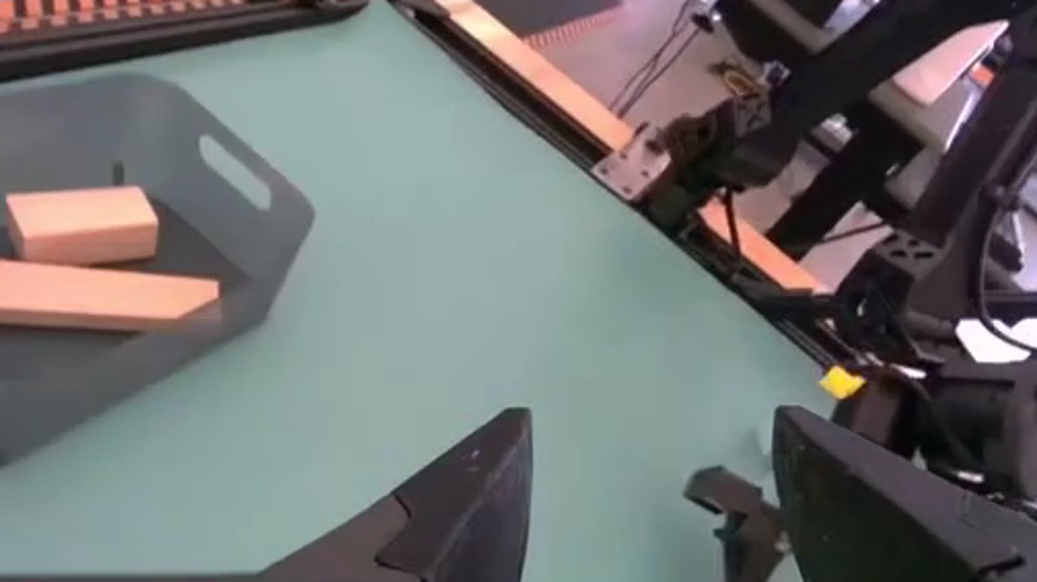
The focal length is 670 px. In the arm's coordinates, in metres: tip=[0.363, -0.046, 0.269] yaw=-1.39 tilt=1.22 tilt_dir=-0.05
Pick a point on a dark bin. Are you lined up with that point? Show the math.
Dark bin: pixel (48, 389)
Going straight down, the gripper lands: below the picture
Offset right in the picture ≈ -0.142 m
Offset up in the picture ≈ 0.117 m
Picture right, in the arm's axes = (cos(yaw), sin(yaw)) = (cos(-1.39), sin(-1.39)) = (0.180, -0.984)
Picture up, in the arm's axes = (-sin(yaw), cos(yaw)) = (0.984, 0.180)
Move = offset right × picture right + offset up × picture up = -0.142 × (0.180, -0.984) + 0.117 × (0.984, 0.180) = (0.090, 0.161) m
Goal = tip + move = (0.363, -0.046) + (0.090, 0.161) = (0.453, 0.115) m
Distance to move = √(0.090² + 0.161²) = 0.184 m
Lined up (within 0.02 m)? 0.184 ≥ 0.02, so no
